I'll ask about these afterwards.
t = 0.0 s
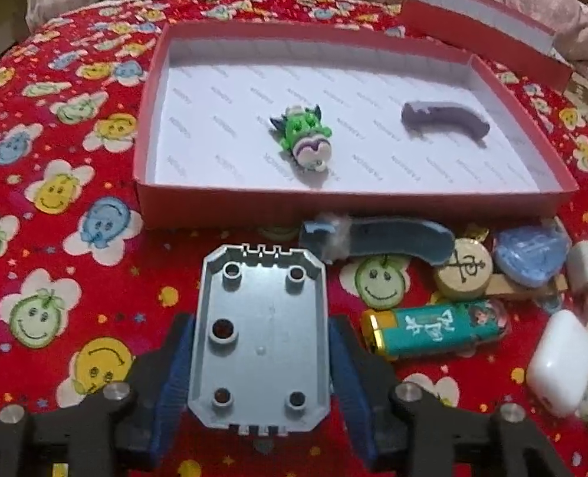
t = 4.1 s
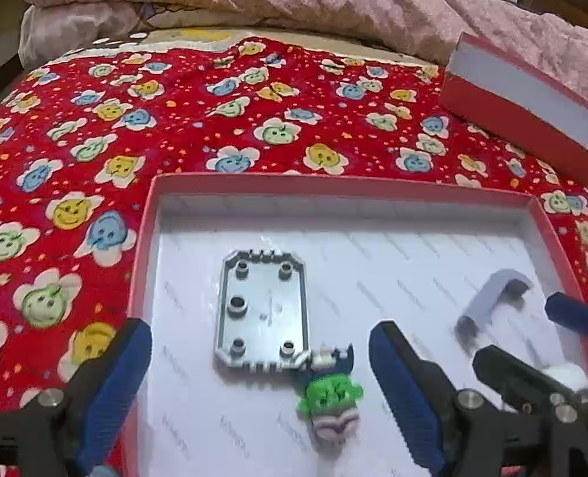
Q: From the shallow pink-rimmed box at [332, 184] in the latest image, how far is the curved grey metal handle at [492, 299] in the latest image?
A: 0.124 metres
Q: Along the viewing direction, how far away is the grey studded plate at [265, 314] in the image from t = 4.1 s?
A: 0.183 metres
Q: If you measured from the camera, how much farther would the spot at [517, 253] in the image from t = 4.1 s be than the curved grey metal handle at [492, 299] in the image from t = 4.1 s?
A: 0.053 metres
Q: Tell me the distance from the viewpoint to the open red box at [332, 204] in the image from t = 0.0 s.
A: 0.159 metres
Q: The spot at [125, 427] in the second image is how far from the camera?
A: 0.117 metres
